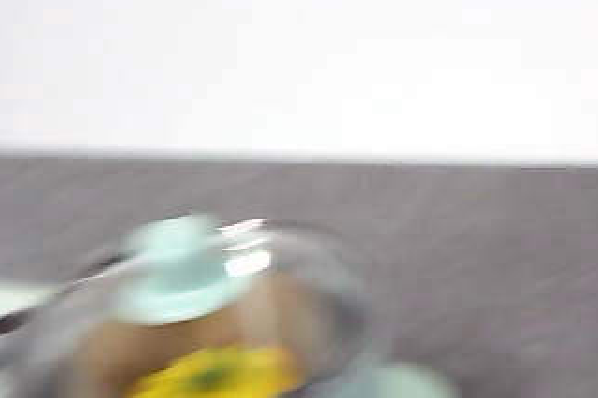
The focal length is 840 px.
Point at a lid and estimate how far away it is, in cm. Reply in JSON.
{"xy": [200, 350], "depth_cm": 40.6}
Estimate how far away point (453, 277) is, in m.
0.634
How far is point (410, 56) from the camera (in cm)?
76.9
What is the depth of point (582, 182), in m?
0.738
